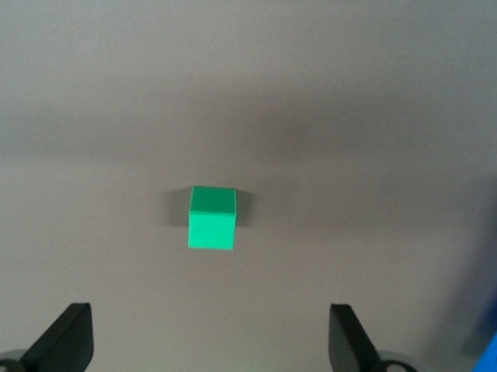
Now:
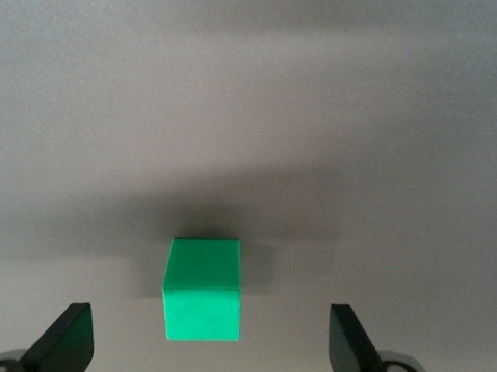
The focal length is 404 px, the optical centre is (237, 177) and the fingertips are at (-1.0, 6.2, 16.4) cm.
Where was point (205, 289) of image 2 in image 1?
[217, 215]
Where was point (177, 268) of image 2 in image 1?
[199, 202]
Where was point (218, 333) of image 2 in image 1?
[220, 244]
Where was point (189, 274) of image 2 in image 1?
[207, 206]
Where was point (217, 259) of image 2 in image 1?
[222, 199]
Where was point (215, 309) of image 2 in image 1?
[220, 226]
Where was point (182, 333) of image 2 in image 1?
[198, 242]
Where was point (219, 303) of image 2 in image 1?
[223, 222]
